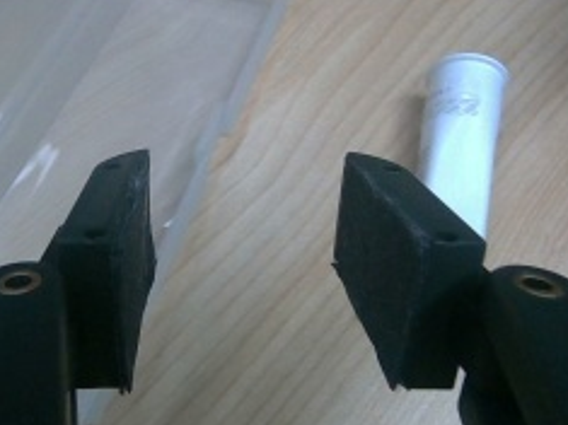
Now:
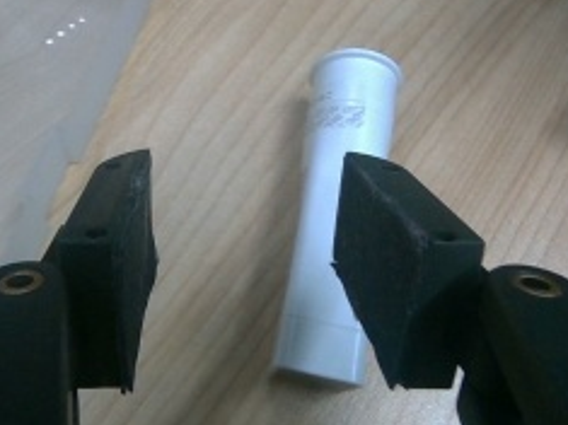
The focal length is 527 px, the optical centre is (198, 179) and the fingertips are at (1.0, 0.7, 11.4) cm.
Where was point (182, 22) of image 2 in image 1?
[311, 28]
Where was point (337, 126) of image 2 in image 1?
[455, 114]
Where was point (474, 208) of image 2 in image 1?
[565, 195]
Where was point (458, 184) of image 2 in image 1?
[552, 172]
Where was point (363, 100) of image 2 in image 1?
[478, 94]
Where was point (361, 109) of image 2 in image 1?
[475, 102]
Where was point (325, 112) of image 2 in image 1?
[444, 103]
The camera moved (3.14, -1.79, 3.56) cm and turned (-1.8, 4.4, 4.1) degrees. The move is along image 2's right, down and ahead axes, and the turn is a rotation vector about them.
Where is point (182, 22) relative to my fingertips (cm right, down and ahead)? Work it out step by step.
In image 1: (311, 28)
Lens distortion: small
Without the rotation = (311, 28) rotated by (1.8, -4.4, -4.1) degrees = (259, 6)
Shift in x = 259 - 182 = 77 px
Pixels from centre = 259 - 198 = 61 px
Depth = (focal length · move right - pixels from centre · move ahead) / shift = (527 · 3.14 - 61 · 3.56) / 77 = (1654.78 - 217.16) / 77 = 1437.62 / 77 = 18.7 cm
Right of the camera = (x - centre x) · depth / focal length = (182 - 198) · 18.7 / 527 = -0.6 cm
Down from the camera = (y - centre y) · depth / focal length = (22 - 179) · 18.7 / 527 = -5.6 cm
From the fingertips = (right, down, depth) - fingertips = (-0.6, -5.6, 18.7) - (1.0, 0.7, 11.4) = (-1.6, -6.3, 7.3) cm
Between the fingers? no
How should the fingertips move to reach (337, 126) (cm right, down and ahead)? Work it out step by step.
In image 1: (455, 114)
Lens distortion: small
Without the rotation = (455, 114) rotated by (1.8, -4.4, -4.1) degrees = (402, 83)
Shift in x = 402 - 337 = 65 px
Pixels from centre = 402 - 198 = 204 px
Depth = (focal length · move right - pixels from centre · move ahead) / shift = (527 · 3.14 - 204 · 3.56) / 65 = (1654.78 - 726.24) / 65 = 928.54 / 65 = 14.3 cm
Right of the camera = (x - centre x) · depth / focal length = (337 - 198) · 14.3 / 527 = 3.8 cm
Down from the camera = (y - centre y) · depth / focal length = (126 - 179) · 14.3 / 527 = -1.4 cm
From the fingertips = (right, down, depth) - fingertips = (3.8, -1.4, 14.3) - (1.0, 0.7, 11.4) = (2.8, -2.1, 2.9) cm
Between the fingers? no
